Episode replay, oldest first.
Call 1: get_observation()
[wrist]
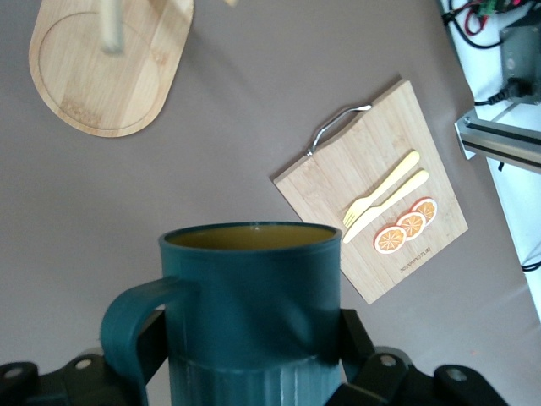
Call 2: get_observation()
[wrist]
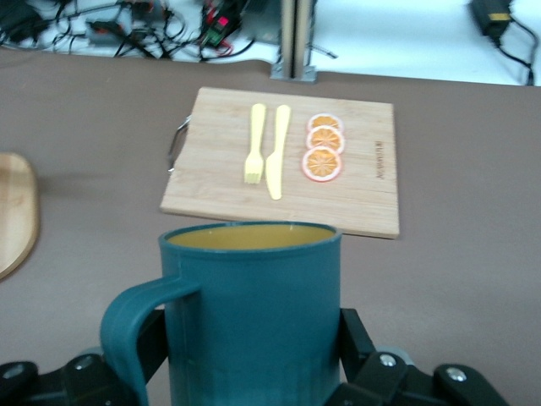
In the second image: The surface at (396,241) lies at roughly 443 mm from the camera.
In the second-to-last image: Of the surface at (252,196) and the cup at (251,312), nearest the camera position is the cup at (251,312).
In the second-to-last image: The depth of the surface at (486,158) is 579 mm.
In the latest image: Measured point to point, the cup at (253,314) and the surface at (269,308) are 6 mm apart.
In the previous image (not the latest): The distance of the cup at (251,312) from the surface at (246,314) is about 2 mm.
